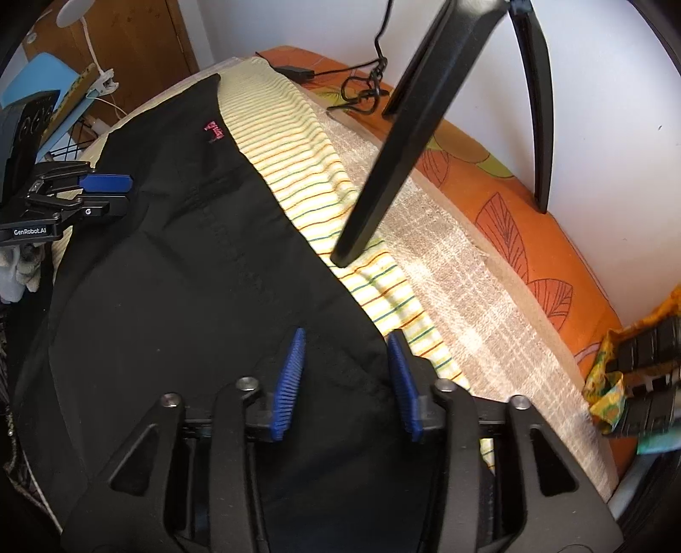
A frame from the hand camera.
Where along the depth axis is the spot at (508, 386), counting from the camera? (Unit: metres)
The camera is 0.090 m from the spot at (508, 386).
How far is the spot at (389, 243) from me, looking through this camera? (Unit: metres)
Around 0.120 m.
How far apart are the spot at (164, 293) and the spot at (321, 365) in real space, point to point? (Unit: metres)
Straight line: 0.090 m.
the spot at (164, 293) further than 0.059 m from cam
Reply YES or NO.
YES
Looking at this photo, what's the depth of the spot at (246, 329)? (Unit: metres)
The camera is 0.108 m from the spot at (246, 329).
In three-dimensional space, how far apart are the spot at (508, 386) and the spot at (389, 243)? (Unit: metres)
About 0.088 m, straight-line.
